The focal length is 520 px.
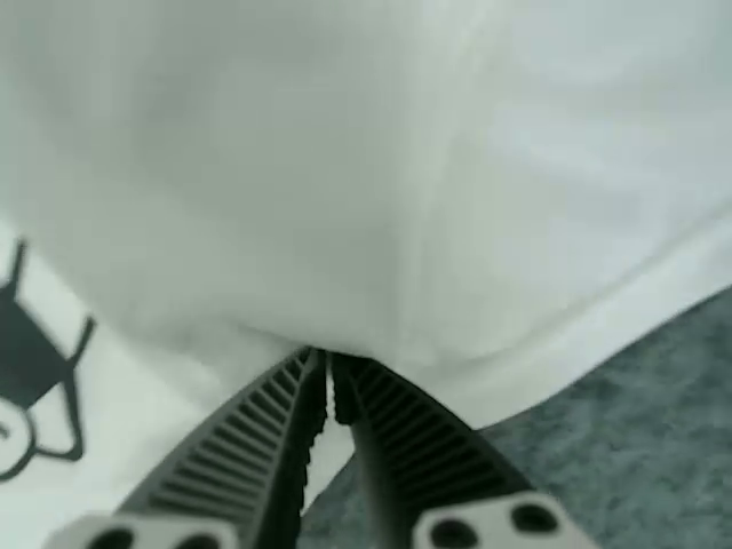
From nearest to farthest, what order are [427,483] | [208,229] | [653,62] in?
1. [427,483]
2. [653,62]
3. [208,229]

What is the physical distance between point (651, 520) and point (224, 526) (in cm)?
14.1

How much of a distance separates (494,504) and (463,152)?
81mm

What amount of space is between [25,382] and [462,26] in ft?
0.476

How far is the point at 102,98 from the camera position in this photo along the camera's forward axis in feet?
0.407

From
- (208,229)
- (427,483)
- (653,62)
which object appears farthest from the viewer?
(208,229)

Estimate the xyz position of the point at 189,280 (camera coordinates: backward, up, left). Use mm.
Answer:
(-145, -1, 49)

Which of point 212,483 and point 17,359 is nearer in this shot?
point 212,483

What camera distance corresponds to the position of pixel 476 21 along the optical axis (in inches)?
4.51

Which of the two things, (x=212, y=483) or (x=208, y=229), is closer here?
(x=212, y=483)

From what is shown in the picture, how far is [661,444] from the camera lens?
14.8 centimetres

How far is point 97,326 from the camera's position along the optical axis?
0.146 metres

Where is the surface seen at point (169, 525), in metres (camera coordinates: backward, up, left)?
(-0.082, -0.039, 0.031)

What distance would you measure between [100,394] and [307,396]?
0.069m

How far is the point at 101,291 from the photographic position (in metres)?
0.142

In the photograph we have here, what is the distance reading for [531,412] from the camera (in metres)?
0.144

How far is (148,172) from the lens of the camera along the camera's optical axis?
0.134 meters

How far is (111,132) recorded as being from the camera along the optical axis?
0.421 ft

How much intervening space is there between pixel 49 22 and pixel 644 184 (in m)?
0.147

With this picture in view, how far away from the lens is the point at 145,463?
0.534 ft

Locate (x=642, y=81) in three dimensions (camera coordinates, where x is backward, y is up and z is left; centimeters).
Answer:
(-12.4, 4.6, -6.7)
